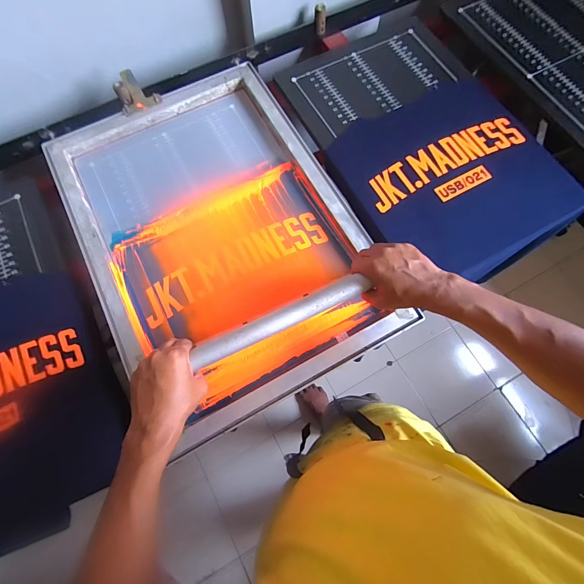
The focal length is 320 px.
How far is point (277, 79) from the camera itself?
28.02 inches

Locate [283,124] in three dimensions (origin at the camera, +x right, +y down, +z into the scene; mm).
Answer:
(-17, -341, 645)

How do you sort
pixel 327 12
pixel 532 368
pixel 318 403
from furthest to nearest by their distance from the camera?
pixel 318 403 → pixel 327 12 → pixel 532 368

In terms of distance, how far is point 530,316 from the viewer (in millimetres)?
352

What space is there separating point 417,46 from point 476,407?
4.357 feet

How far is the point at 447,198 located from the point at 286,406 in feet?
3.249

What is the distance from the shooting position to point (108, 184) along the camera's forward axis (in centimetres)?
63.3

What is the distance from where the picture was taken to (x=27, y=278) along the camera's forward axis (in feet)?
1.942

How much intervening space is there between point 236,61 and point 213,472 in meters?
1.328

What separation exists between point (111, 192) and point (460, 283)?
64.1 cm

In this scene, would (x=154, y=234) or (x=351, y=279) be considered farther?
(x=154, y=234)

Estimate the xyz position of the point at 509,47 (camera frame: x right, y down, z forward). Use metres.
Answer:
(0.499, -0.561, 0.726)

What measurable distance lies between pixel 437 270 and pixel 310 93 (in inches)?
20.79

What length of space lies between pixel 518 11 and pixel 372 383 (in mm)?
1201

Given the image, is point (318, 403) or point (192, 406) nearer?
point (192, 406)

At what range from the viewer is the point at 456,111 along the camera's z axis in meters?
0.672

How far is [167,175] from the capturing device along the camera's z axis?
2.125 feet

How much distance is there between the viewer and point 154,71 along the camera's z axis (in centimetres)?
76.9

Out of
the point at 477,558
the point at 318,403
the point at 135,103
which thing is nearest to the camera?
the point at 477,558

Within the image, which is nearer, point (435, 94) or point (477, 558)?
point (477, 558)

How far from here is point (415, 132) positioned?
66.3cm

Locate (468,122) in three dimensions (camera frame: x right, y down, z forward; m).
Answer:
(0.368, -0.354, 0.661)

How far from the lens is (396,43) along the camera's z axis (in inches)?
28.70
